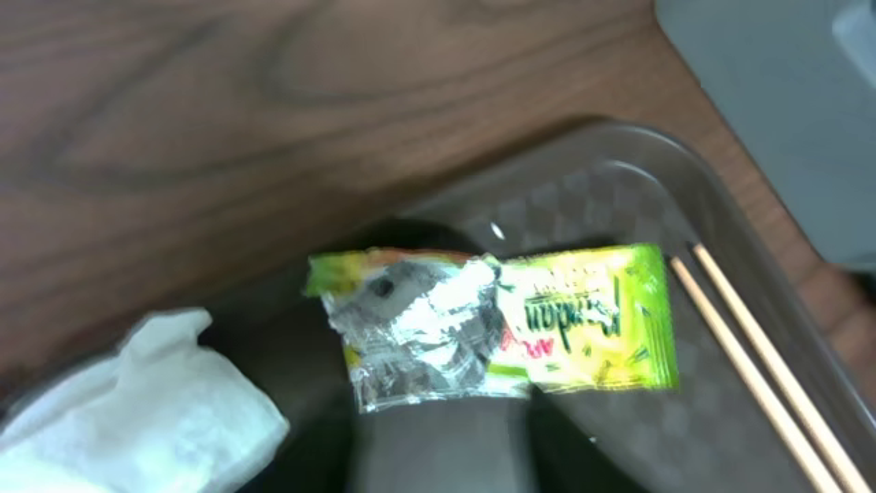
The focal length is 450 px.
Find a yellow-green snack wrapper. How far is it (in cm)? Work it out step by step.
Location: (585, 296)
Edges: (573, 252), (587, 387)
Size in pixels = sqrt((587 - 573)^2 + (387 - 252)^2) = 136 px
Real size: about 5.3 cm
Distance from the camera = focal length * real size / size in pixels = 450 * 5.3 / 136 = 17.5 cm
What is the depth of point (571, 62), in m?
0.223
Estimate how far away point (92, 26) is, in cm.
18.9
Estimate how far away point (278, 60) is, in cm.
19.9
